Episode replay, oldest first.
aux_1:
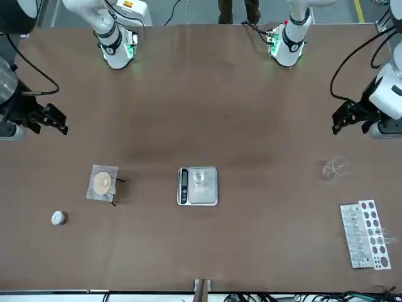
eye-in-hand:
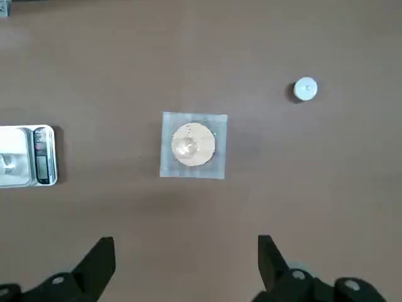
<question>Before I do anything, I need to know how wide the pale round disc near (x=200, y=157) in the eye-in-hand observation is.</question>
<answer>~83 mm</answer>
